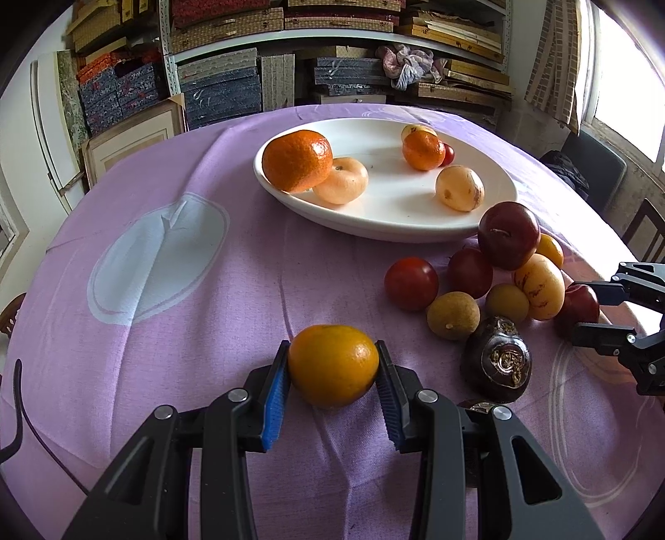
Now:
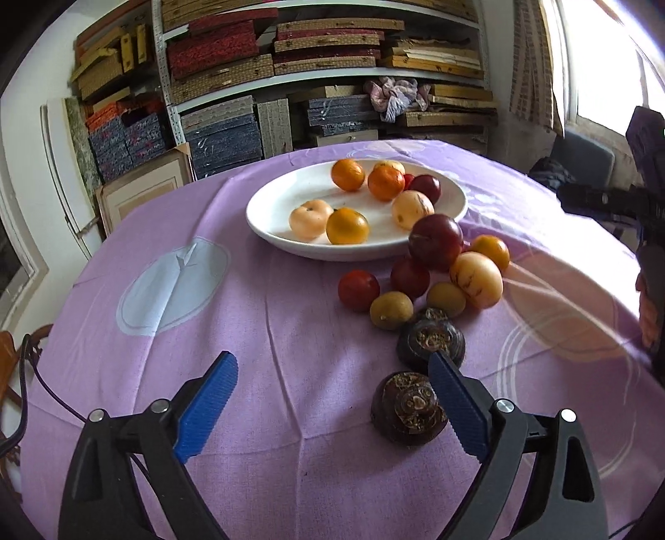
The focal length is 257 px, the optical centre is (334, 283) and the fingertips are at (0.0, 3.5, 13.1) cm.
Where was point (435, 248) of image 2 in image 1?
[513, 247]
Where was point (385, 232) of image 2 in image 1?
[431, 210]
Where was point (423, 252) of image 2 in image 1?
[499, 249]
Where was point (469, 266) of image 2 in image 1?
[541, 272]
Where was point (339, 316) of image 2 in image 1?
[384, 314]
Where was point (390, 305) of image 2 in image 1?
[459, 312]
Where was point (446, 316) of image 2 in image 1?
[516, 330]
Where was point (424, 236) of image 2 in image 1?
[505, 231]
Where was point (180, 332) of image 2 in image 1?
[163, 324]
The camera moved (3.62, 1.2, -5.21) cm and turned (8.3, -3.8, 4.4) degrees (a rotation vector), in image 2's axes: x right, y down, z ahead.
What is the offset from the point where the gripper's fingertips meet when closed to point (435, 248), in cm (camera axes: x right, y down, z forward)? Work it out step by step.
Match in image 1: (513, 247)
Lens distortion: too large to triangulate
Depth ≈ 16.0 cm
Right of the camera ≈ 6.7 cm
Down from the camera ≈ -2.3 cm
Offset = (right, down, depth) - fingertips = (6.7, -2.3, 16.0) - (0.0, 3.5, 13.1) = (6.7, -5.8, 2.9) cm
Between the fingers? no
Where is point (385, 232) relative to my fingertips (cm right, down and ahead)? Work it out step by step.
Match in image 1: (431, 210)
Lens distortion: small
With the camera's turn undone = (431, 210) rotated by (-8.3, 3.8, -4.4) degrees = (443, 240)
Disparity in x = 443 - 385 = 58 px
Pixels from centre = 443 - 334 = 109 px
Depth = (focal length × move right - pixels from centre × move ahead) / disparity = (257 × 3.62 - 109 × (-5.21)) / 58 = (930.34 - (-567.89)) / 58 = 1498.23 / 58 = 25.8 cm
Right of the camera ≈ 5.4 cm
Down from the camera ≈ -5.3 cm
Offset = (right, down, depth) - fingertips = (5.4, -5.3, 25.8) - (0.0, 3.5, 13.1) = (5.4, -8.8, 12.7) cm
Between the fingers? no
